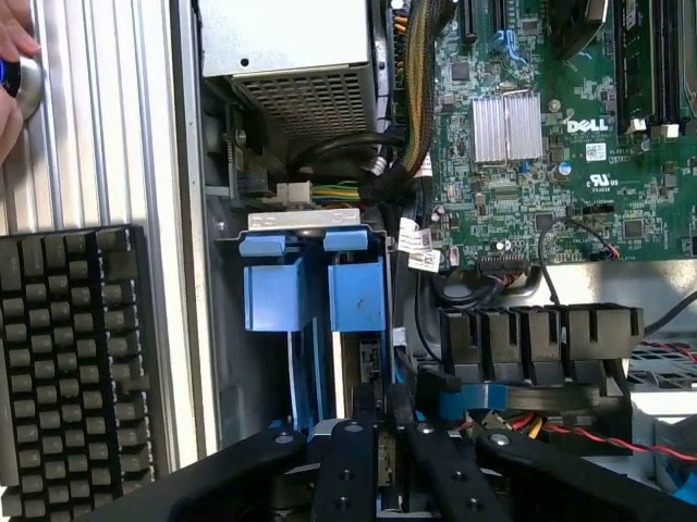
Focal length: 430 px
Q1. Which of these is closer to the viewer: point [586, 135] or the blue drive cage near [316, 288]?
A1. Going with the blue drive cage near [316, 288].

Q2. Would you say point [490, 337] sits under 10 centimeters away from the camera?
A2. No

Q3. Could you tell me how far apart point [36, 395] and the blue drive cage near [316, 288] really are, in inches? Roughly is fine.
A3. About 11 inches, straight-line.

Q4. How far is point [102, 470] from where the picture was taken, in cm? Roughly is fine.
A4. Depth: 32 centimeters.

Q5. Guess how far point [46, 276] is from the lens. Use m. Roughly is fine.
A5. About 0.32 meters.

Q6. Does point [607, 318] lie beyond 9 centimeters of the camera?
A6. Yes

